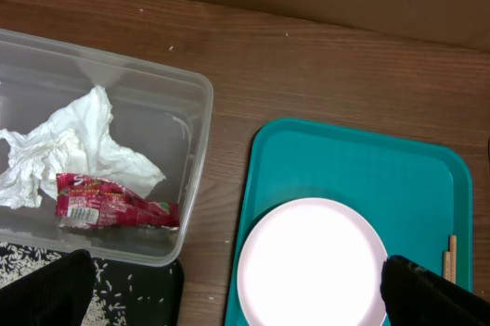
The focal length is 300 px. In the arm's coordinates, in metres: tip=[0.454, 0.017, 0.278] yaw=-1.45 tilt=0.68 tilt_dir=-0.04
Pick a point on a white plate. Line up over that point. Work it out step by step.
White plate: pixel (314, 253)
Where the gripper would land: (208, 235)
Offset right in the picture ≈ 0.130 m
Offset up in the picture ≈ -0.022 m
Picture right, in the arm's axes = (cos(yaw), sin(yaw)) = (cos(-1.45), sin(-1.45)) = (0.121, -0.993)
Picture up, in the arm's axes = (-sin(yaw), cos(yaw)) = (0.993, 0.121)
Move = offset right · picture right + offset up · picture up = 0.130 · (0.121, -0.993) + (-0.022) · (0.993, 0.121) = (-0.006, -0.132) m
Target = tip + move = (0.454, 0.017) + (-0.006, -0.132) = (0.448, -0.115) m
Distance to move = √((-0.006)² + (-0.132)²) = 0.132 m
Lined up before the move (within 0.02 m)? 0.132 ≥ 0.02, so no
